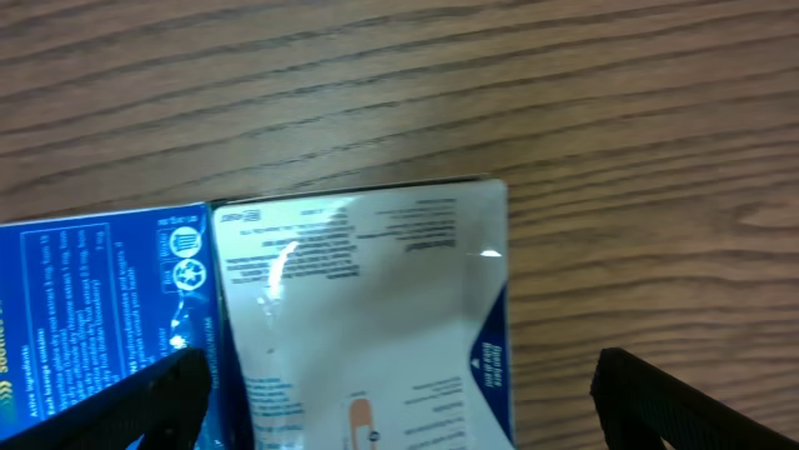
[request] I need to center on the blue box at (109, 283). Shift left or right?
[reply] Left, judging by the image.
[request] How far does the TCP still need to travel forward to reach the level of the blue box at (109, 283)?
[reply] 2.2 cm ahead.
